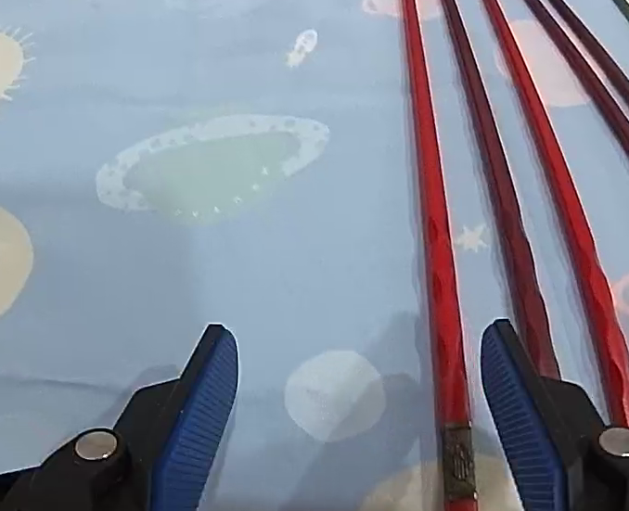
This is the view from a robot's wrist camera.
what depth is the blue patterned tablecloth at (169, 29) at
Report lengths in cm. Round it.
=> I'd estimate 21 centimeters.
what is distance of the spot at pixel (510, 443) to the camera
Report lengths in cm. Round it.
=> Close to 10 centimeters.
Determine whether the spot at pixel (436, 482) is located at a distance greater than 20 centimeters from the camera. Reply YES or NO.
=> NO
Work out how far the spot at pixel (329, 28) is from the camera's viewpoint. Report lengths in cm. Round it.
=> 21 centimeters.
